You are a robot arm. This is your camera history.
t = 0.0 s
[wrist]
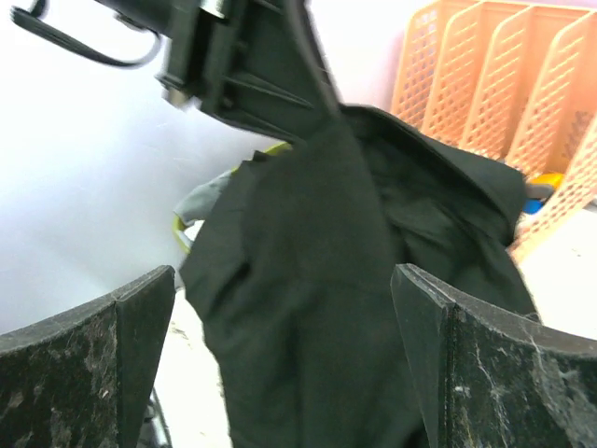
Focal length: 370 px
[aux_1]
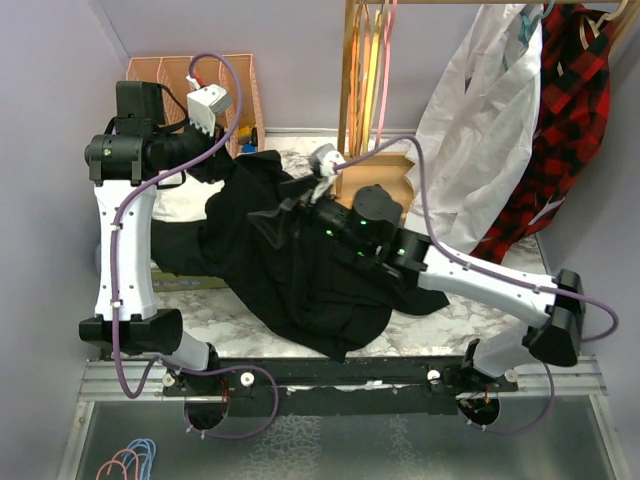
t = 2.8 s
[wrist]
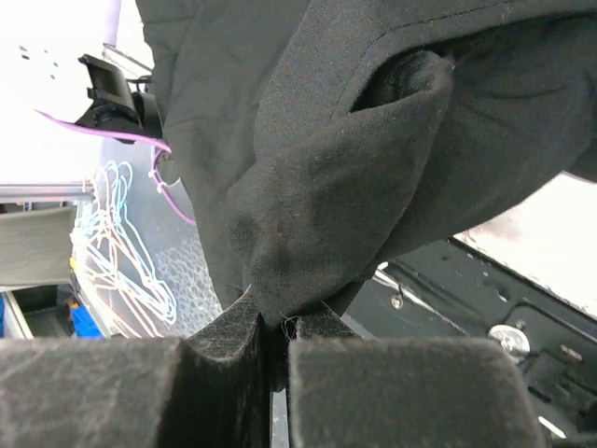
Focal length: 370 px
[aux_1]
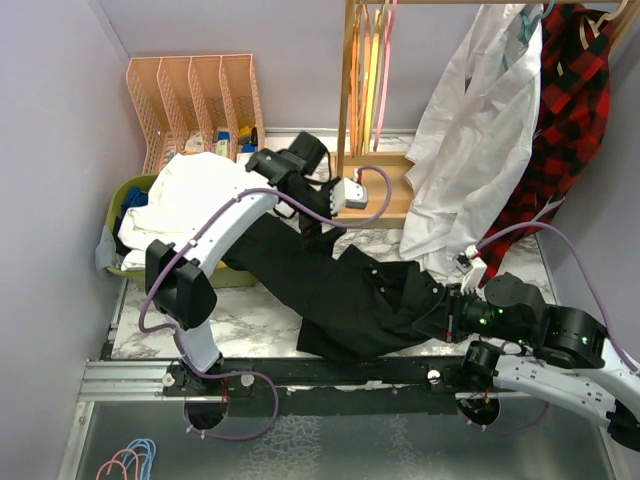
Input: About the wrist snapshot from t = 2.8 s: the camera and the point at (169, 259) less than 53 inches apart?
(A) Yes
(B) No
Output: A
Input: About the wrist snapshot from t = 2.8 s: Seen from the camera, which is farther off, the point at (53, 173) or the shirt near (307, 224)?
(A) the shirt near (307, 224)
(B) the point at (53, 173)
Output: B
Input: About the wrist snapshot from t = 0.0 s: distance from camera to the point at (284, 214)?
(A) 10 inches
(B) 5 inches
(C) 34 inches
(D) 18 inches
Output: A
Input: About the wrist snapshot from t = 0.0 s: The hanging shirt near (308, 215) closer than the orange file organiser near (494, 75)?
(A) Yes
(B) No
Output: A
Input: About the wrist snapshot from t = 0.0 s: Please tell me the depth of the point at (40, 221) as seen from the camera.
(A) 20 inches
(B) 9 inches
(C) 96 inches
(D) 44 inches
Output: A
